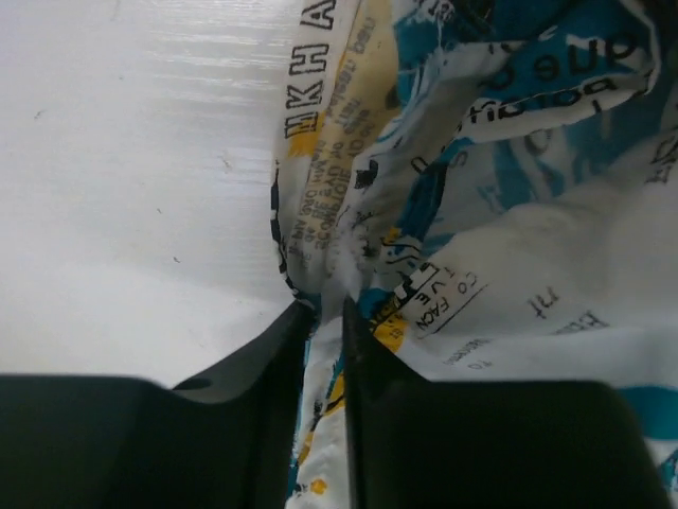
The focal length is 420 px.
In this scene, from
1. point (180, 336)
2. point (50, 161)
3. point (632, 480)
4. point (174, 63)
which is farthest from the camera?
point (180, 336)

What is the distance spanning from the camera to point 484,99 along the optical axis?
96 mm

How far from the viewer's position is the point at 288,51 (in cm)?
9.6

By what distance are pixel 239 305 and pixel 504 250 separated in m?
0.094

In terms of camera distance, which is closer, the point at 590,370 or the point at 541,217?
the point at 541,217

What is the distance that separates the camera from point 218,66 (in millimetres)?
99

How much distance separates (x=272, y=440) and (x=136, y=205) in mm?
88

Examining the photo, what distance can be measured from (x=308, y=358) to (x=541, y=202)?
0.088 metres

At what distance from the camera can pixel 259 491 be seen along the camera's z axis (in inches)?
2.83

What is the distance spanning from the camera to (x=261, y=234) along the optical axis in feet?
0.432

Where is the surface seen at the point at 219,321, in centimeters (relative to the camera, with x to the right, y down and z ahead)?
(-4.6, 2.4, 16.0)

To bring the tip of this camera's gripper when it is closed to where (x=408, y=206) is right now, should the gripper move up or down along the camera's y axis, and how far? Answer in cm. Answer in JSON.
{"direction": "up", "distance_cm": 3.1}

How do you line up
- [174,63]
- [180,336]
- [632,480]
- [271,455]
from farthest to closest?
[180,336] → [174,63] → [271,455] → [632,480]

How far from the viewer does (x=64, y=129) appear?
0.113 meters

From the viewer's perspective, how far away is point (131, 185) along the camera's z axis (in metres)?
0.123

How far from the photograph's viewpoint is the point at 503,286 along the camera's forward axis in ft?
0.374

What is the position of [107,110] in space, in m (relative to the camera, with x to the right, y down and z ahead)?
(-0.061, -0.039, 0.109)

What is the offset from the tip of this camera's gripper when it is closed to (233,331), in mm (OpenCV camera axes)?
(-35, 12, 14)

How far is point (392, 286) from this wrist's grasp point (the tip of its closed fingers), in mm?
33

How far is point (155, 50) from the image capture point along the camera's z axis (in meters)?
0.098

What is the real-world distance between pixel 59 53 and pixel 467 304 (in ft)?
0.407

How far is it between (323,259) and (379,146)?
3.8 centimetres

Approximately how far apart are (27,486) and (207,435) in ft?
0.068

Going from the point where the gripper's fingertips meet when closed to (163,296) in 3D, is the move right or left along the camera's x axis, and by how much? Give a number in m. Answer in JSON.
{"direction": "left", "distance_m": 0.059}

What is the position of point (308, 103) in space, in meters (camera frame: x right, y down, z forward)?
(-0.007, -0.038, 0.102)
